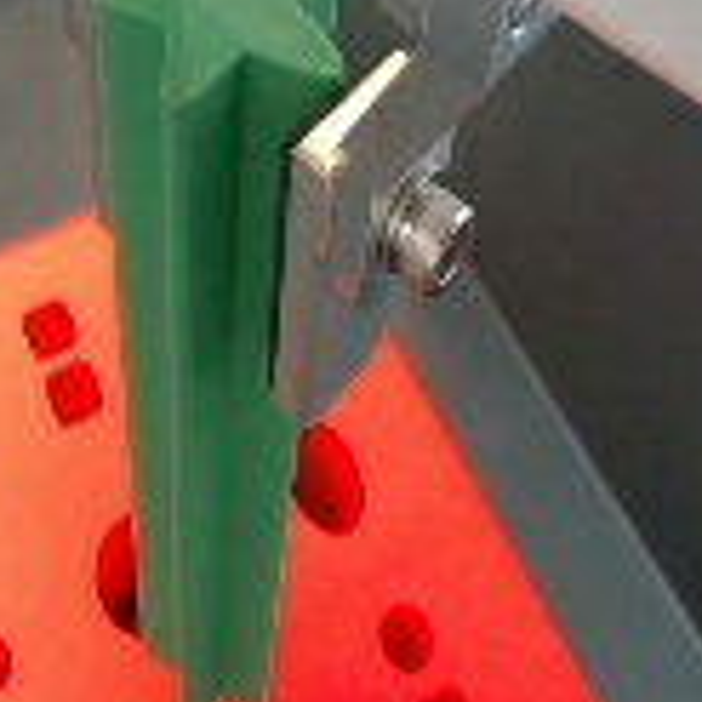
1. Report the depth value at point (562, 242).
around 16 in
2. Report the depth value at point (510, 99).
around 16 in
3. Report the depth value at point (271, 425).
around 6 in
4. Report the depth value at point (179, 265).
around 5 in
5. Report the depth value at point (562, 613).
around 15 in
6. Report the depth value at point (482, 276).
around 17 in
